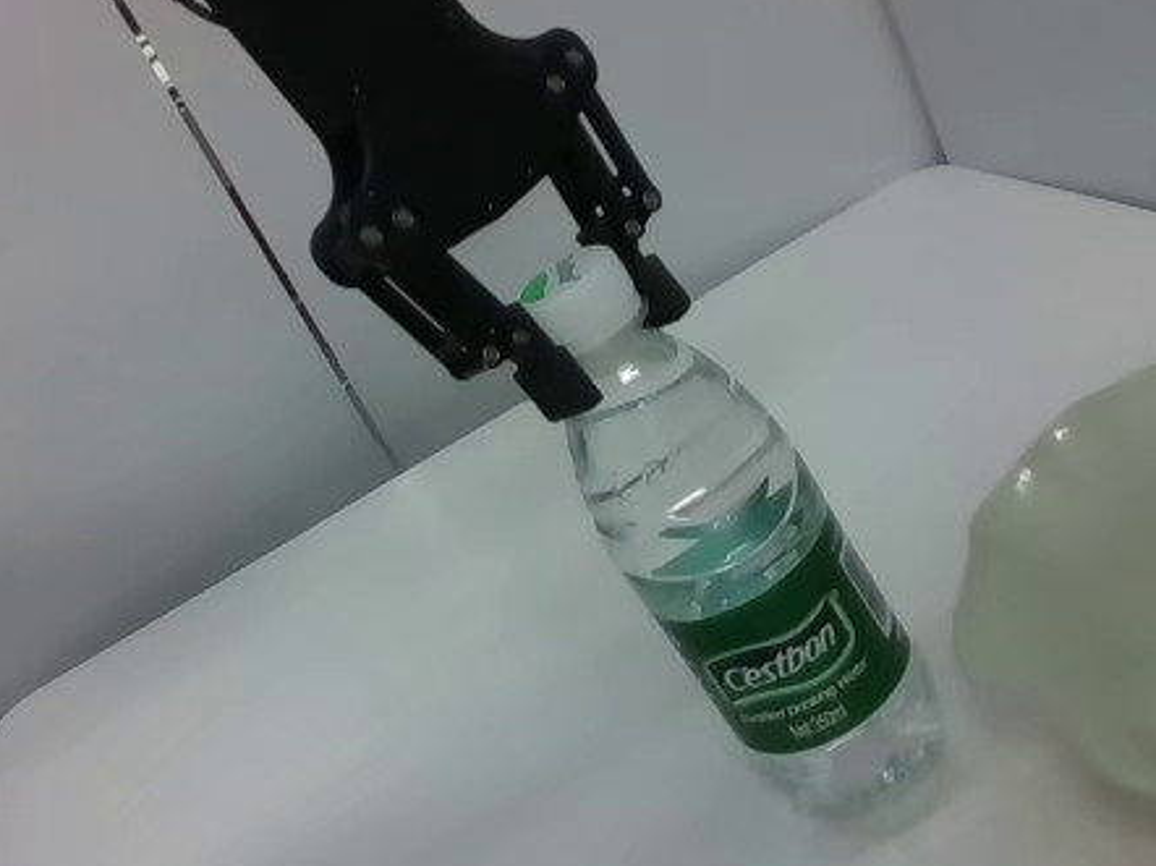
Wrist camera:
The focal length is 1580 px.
Q: 5 centimeters of clearance, enough for the bottle cap near [581, 302]?
A: Yes.
Q: Tell me which of the bottle cap near [581, 302] and the fruit plate sits nearer to the lens. Tell me briefly.
A: Going with the bottle cap.
Q: Between the bottle cap near [581, 302] and the fruit plate near [1105, 545], how far is it (cm)? A rough figure will do. Tell me briefly.
A: It comes to 20 centimeters.
